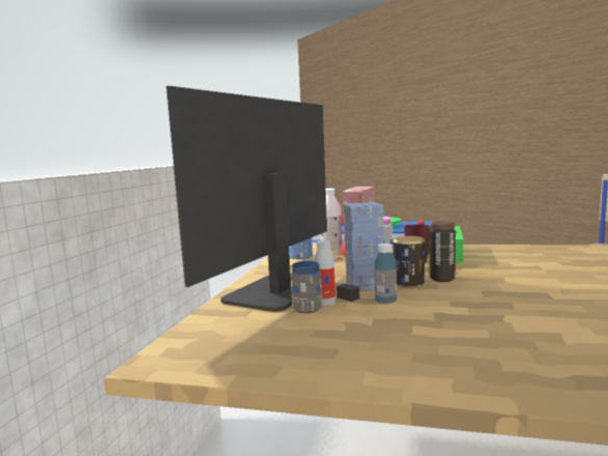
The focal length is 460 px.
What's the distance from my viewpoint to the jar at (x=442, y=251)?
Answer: 1091mm.
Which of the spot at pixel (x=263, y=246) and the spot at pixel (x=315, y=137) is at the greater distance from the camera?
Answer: The spot at pixel (x=315, y=137).
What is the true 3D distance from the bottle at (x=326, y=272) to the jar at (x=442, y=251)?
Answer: 307mm.
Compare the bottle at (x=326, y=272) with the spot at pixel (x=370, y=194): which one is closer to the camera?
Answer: The bottle at (x=326, y=272).
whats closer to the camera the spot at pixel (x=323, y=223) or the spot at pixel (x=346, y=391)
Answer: The spot at pixel (x=346, y=391).
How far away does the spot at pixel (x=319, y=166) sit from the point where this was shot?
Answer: 1249mm.
